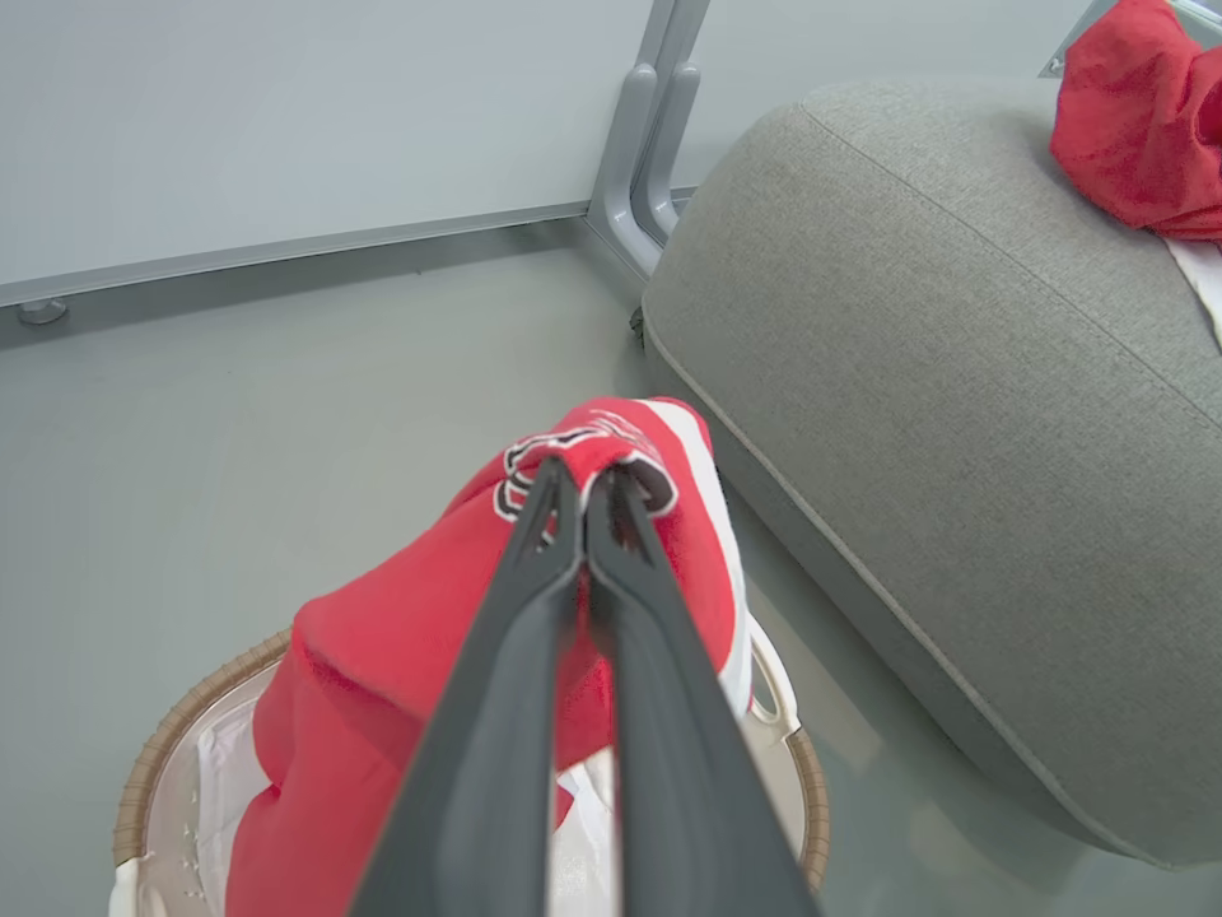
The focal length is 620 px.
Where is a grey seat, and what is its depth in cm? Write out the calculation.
Location: (971, 420)
Edges: (893, 671), (1204, 316)
Size in pixels = √((1204 - 893)² + (671 - 316)²) = 472 px
True size ≈ 29.9 cm
Distance = focal length × true size / size in pixels = 620 × 29.9 / 472 = 39.3 cm
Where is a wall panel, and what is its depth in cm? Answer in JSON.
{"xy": [133, 116], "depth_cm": 42.5}
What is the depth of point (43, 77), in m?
0.380
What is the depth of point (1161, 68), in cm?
31.9
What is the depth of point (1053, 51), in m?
1.077
